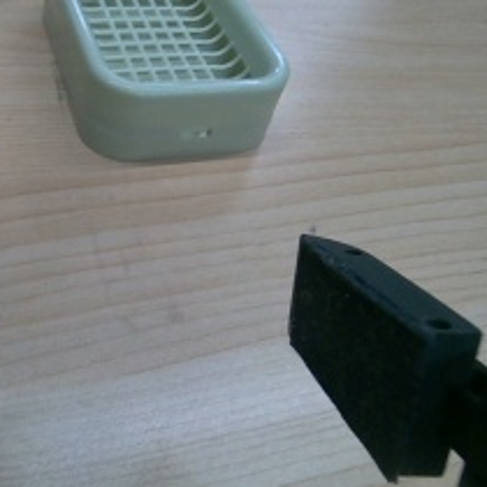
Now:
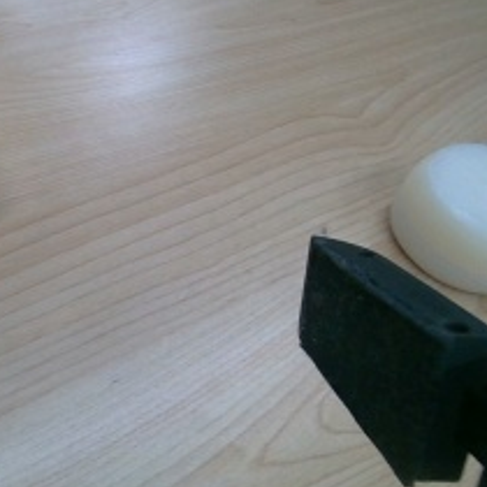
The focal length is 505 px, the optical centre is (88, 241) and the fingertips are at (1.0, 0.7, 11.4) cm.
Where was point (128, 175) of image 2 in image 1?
[407, 139]
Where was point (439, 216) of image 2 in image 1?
out of view
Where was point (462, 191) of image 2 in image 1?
out of view
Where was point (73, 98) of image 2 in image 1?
[342, 56]
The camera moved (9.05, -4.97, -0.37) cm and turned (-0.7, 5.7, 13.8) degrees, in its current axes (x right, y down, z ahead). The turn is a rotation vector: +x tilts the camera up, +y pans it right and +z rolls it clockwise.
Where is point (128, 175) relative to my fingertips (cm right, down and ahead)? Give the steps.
Match in image 1: (407, 139)
Lens distortion: small
With the camera's turn undone = (407, 139) rotated by (0.7, -5.7, -13.8) degrees = (310, 74)
Shift in x = 310 − 128 = 182 px
Pixels from centre = 310 − 88 = 222 px
Depth = (focal length × move right − pixels from centre × move ahead) ÷ shift = (505 × 9.05 − 222 × (-0.37)) ÷ 182 = (4570.25 − (-82.14)) ÷ 182 = 4652.39 ÷ 182 = 25.6 cm
Right of the camera = (x − centre x) × depth ÷ focal length = (128 − 88) × 25.6 ÷ 505 = 2.0 cm
Down from the camera = (y − centre y) × depth ÷ focal length = (175 − 241) × 25.6 ÷ 505 = -3.3 cm
From the fingertips = (right, down, depth) − fingertips = (2.0, -3.3, 25.6) − (1.0, 0.7, 11.4) = (1.0, -4.0, 14.2) cm
Is that point where the fingertips would close? no
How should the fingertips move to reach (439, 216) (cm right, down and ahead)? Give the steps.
Match in image 1: out of view, so can't triangulate
Depth by eye ≈ 20.6 cm
Right of the camera ≈ 14.5 cm
Down from the camera ≈ -1.0 cm
From the fingertips = (right, down, depth) − fingertips = (14.5, -1.0, 20.6) − (1.0, 0.7, 11.4) = (13.5, -1.7, 9.2) cm
Is that point where the fingertips would close? no
